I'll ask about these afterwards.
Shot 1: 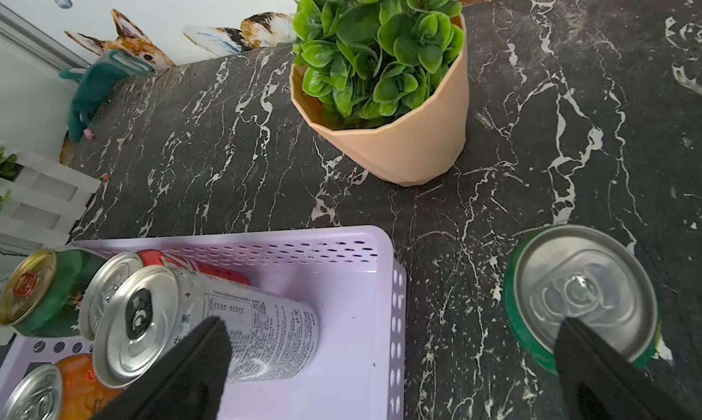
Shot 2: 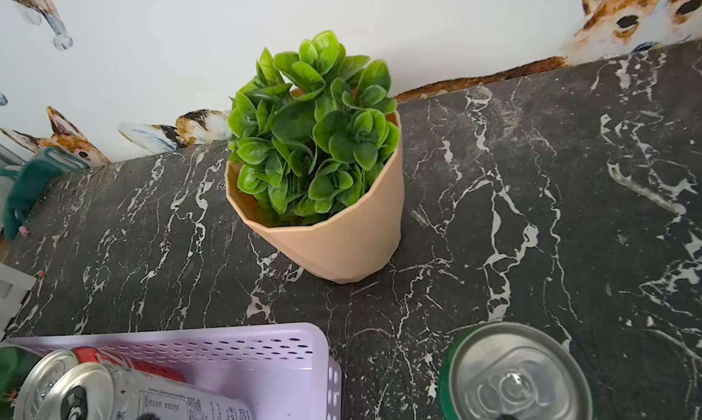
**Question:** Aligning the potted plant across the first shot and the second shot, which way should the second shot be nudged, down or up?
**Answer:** up

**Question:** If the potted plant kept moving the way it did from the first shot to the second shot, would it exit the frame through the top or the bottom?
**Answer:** the bottom

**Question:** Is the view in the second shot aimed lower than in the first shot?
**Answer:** no

